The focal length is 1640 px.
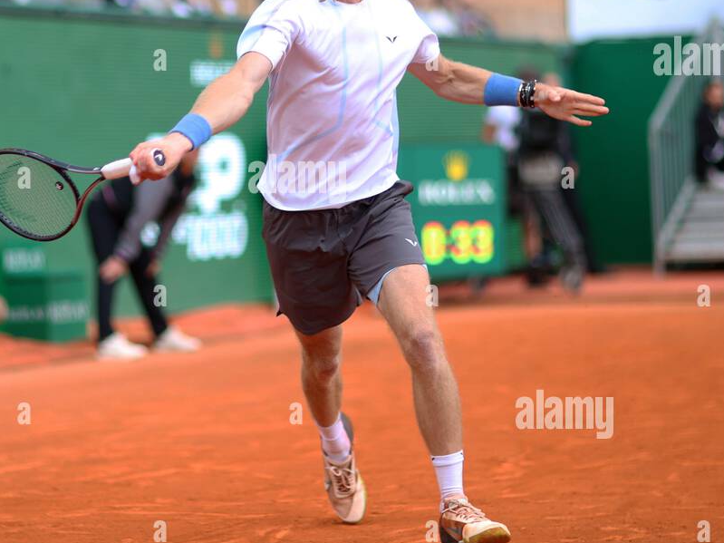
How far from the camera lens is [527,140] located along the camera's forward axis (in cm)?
1727

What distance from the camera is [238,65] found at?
521 cm

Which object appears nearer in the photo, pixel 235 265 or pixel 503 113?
pixel 235 265

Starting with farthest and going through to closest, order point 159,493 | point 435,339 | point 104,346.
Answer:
point 104,346 > point 159,493 > point 435,339

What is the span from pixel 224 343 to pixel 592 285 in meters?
5.93

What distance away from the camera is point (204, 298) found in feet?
49.6

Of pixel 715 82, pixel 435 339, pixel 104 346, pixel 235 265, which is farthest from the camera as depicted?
pixel 715 82

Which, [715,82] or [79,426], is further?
[715,82]

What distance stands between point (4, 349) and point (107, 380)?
171 centimetres

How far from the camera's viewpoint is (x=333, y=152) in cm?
569

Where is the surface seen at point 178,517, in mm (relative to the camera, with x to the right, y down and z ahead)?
(-717, 962, 6443)

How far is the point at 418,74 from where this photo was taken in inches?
238

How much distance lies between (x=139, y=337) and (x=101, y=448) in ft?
17.7

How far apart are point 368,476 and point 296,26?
264cm

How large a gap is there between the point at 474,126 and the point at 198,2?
4.19 m

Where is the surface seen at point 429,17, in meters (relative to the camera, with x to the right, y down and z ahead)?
(0.79, -3.00, 19.42)

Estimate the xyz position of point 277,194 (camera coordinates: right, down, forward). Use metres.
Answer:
(-0.30, -0.27, 5.75)

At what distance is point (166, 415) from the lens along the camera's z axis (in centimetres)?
953

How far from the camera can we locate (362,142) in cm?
569

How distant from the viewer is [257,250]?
619 inches

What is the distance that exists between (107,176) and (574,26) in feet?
56.7

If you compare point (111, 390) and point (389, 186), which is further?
point (111, 390)

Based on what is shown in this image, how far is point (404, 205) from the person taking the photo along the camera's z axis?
5.81 metres
